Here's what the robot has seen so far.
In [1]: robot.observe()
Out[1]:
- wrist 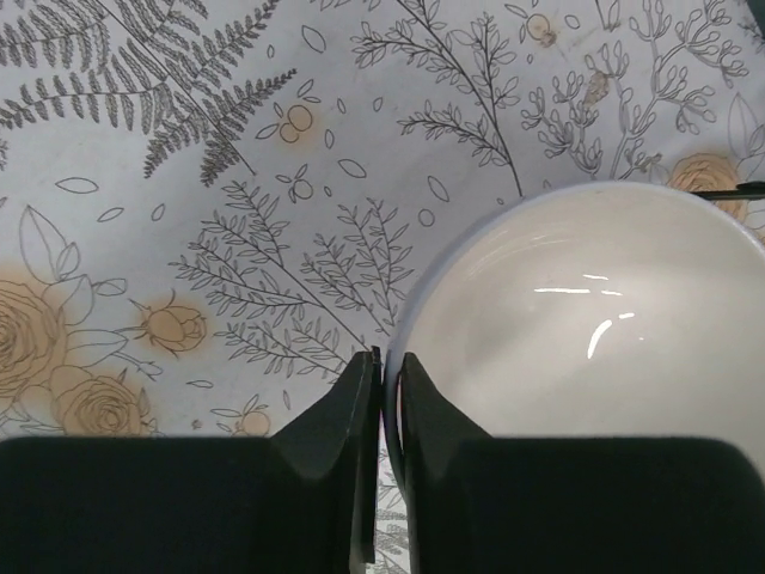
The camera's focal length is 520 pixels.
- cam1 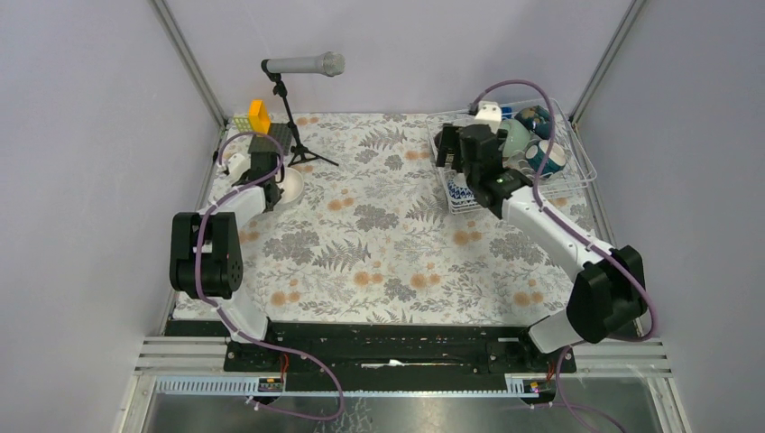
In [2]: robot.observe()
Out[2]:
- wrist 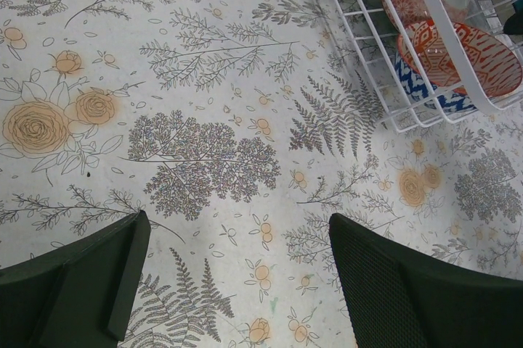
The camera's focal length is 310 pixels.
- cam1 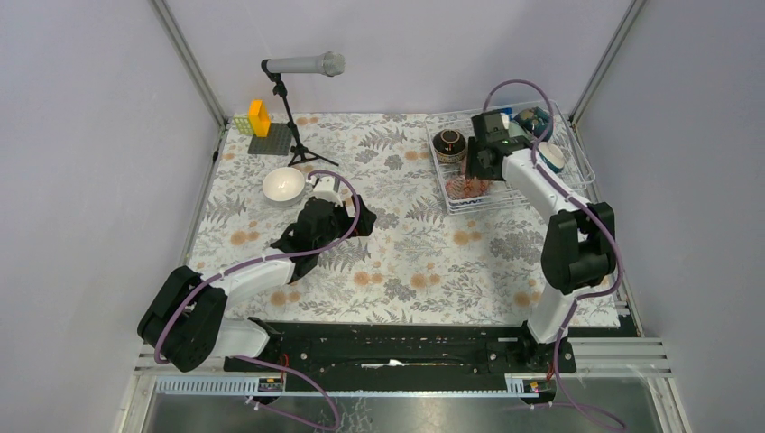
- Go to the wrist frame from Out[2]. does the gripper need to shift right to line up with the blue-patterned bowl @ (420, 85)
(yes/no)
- Yes.
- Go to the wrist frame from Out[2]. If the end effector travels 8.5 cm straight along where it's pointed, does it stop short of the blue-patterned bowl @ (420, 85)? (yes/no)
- Yes.
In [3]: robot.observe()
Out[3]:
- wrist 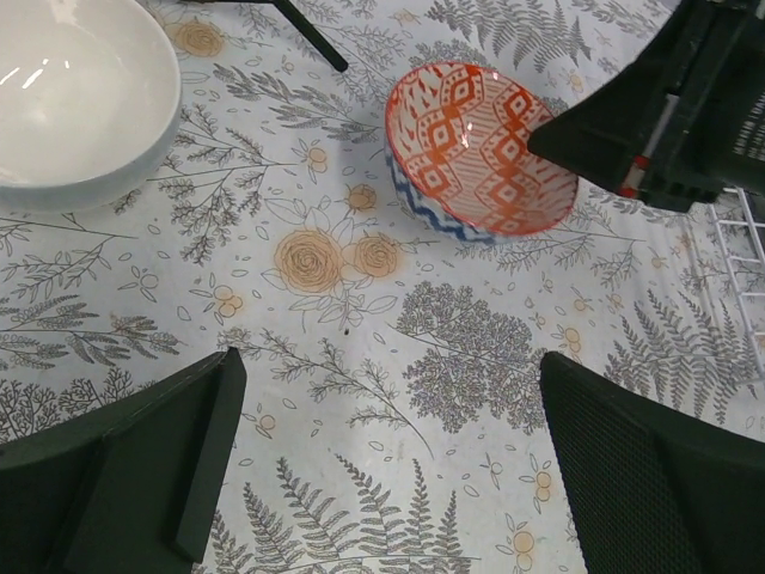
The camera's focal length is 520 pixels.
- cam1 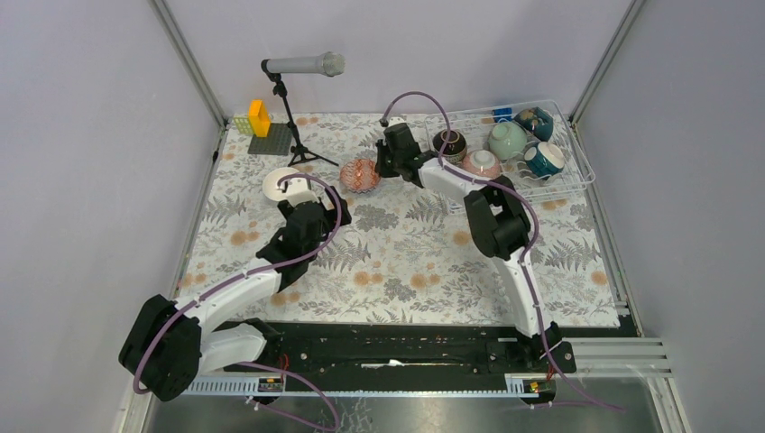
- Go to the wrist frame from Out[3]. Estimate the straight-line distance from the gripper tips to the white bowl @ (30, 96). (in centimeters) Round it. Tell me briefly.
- Looks like 24 cm.
